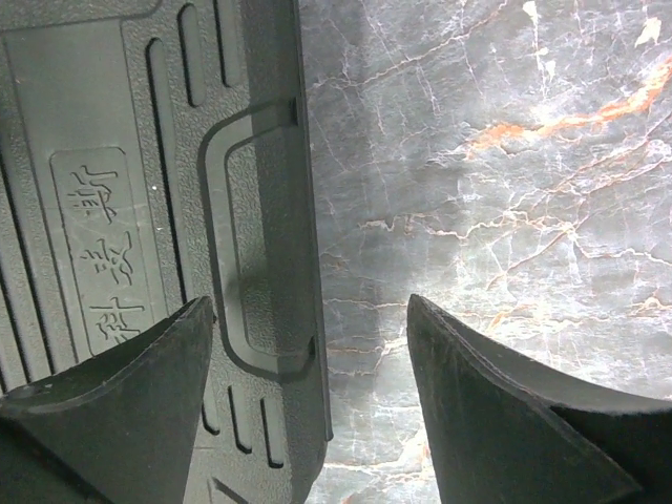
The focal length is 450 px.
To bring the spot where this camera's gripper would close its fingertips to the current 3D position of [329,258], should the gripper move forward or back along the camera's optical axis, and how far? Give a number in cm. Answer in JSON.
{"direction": "forward", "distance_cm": 7.3}

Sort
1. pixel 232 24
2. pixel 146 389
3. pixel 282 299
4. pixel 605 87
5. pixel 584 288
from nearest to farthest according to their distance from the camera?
pixel 146 389
pixel 232 24
pixel 282 299
pixel 605 87
pixel 584 288

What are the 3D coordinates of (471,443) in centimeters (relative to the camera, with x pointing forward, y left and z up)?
(9.1, -2.7, -3.8)

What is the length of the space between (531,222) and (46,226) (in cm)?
20.3

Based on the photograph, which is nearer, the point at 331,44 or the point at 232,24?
the point at 232,24

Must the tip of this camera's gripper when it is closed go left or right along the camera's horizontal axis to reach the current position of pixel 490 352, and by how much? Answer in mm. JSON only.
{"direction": "right", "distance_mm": 41}

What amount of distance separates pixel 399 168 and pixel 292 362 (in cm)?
9.9

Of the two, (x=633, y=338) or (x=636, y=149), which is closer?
(x=636, y=149)

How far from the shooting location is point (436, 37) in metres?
0.193

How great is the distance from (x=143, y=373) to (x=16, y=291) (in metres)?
0.127

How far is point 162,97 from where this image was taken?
146mm

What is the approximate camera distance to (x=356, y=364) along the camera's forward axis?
0.774ft

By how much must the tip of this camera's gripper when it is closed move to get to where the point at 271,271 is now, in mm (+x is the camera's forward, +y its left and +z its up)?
(9, 14, 11)

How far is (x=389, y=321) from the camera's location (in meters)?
0.229

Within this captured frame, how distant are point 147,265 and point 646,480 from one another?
0.506ft

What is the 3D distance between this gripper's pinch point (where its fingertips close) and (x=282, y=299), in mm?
18

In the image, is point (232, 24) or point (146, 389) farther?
point (232, 24)

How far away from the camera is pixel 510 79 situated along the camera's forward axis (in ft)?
0.642

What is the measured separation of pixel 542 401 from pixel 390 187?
153 millimetres

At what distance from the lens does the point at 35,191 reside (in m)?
0.161

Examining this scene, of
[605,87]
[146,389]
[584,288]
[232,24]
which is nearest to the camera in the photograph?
[146,389]

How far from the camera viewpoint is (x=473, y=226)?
213 mm

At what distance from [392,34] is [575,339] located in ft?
0.545

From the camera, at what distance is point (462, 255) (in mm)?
217

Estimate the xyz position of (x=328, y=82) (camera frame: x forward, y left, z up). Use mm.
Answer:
(201, 4, 75)

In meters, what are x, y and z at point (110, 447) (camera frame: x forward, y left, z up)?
(0.071, 0.037, -0.032)

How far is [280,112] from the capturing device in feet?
0.491
